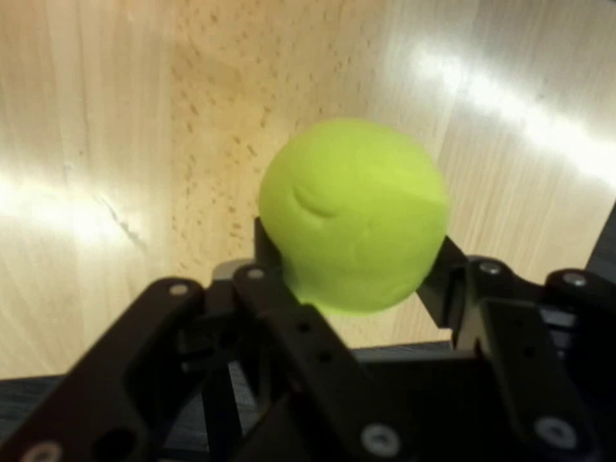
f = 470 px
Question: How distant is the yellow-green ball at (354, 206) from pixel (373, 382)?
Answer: 5.4 centimeters

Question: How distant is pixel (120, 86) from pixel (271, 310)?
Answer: 12.2 centimeters

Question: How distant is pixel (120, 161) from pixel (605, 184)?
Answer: 25.4 centimeters

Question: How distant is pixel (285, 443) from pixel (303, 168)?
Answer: 7.4 centimeters

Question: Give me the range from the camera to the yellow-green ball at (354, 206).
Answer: 12.3 centimeters

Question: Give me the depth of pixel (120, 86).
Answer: 17.6 centimeters

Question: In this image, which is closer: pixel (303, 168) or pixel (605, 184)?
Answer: pixel (303, 168)

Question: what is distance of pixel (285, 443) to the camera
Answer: 7.5 centimeters

